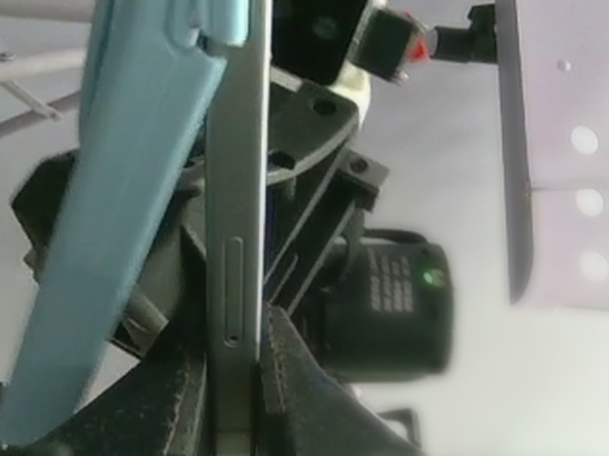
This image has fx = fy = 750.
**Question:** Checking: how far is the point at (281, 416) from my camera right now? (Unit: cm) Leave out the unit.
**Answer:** 8.9

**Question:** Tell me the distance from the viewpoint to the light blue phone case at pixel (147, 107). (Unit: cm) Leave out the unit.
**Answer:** 9.4

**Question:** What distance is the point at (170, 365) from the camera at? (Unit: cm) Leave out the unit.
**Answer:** 10.5

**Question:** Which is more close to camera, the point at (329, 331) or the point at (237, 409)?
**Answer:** point at (237, 409)

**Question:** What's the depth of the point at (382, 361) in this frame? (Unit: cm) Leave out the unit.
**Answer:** 30.7

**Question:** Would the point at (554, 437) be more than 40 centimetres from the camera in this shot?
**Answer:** Yes

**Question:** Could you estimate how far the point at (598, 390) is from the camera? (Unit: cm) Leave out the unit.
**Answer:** 89.6

